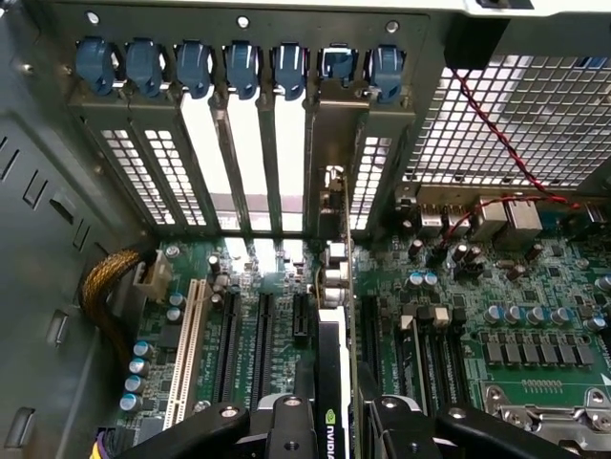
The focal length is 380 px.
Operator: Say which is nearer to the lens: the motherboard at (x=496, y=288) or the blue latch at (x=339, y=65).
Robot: the blue latch
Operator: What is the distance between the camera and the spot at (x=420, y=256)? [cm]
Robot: 24.8 centimetres
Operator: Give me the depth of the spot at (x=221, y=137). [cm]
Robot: 17.6 centimetres
